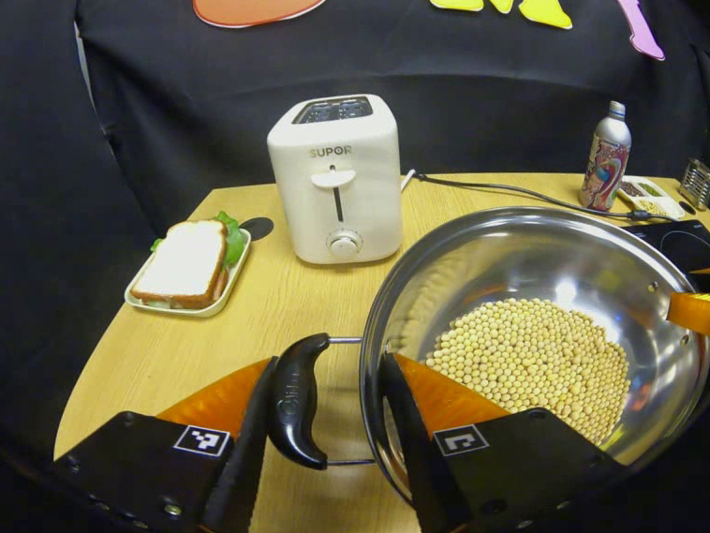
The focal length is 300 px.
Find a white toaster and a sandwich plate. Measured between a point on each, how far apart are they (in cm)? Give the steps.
White toaster: at (332, 140), depth ≈ 23.2 cm
Sandwich plate: at (212, 310), depth ≈ 26.1 cm
Difference across the image ≈ 20.7 cm
Depth difference = 26.1 - 23.2 = 2.9 cm
Straight-line distance = √(difference across the image² + depth difference²) = √(20.7² + 2.9²) = 20.9 cm
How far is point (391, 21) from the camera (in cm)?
39.8
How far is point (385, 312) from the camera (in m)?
0.155
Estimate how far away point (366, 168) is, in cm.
24.5
